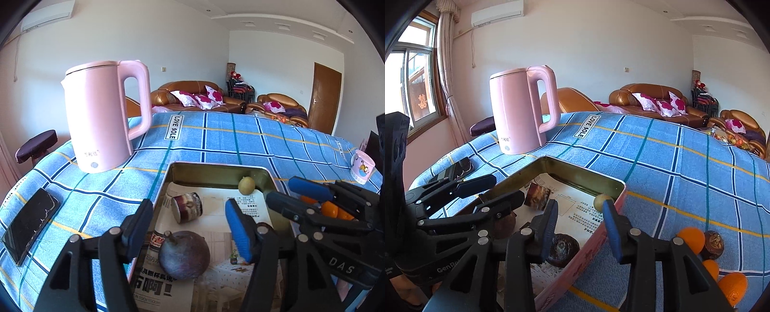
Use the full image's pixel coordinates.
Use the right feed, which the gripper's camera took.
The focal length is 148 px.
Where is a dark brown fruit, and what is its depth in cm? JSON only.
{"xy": [563, 250], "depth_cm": 12.6}
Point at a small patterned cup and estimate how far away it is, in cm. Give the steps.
Position in the image: (538, 196)
Opposite edges: (532, 209), (541, 185)
Apparent size = √((541 - 532)² + (209 - 185)²) = 26 px
Physical size ≈ 3.7 cm
Depth = focal length × physical size / apparent size = 148 × 3.7 / 26 = 21.1 cm
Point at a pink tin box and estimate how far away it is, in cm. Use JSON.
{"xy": [590, 250], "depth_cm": 11.5}
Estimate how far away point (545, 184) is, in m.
0.25
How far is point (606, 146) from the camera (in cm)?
32.2
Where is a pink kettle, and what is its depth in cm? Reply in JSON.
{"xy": [520, 110], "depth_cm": 31.1}
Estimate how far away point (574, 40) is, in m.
1.67
